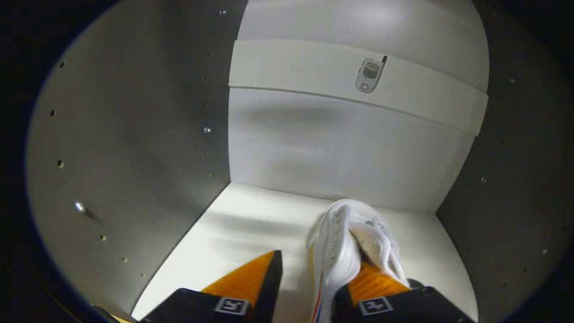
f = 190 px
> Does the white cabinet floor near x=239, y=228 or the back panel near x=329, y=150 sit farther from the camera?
the back panel
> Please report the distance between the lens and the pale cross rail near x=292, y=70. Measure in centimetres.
about 19.9 centimetres
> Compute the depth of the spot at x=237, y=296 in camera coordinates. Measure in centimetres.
about 7.4 centimetres
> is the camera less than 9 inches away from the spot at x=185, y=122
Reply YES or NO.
YES
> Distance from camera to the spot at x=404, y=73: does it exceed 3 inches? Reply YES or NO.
YES
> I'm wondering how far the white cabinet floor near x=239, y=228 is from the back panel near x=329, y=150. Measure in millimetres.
about 150 millimetres
